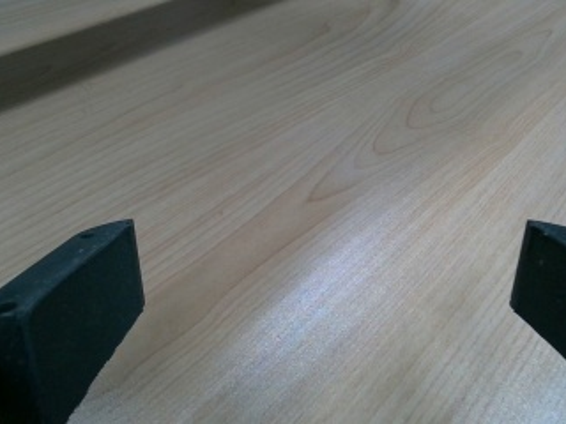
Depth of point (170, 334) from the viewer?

19.1 cm

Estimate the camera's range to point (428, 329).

18.7 cm

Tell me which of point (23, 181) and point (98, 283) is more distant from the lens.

point (23, 181)

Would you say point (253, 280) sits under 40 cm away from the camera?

yes

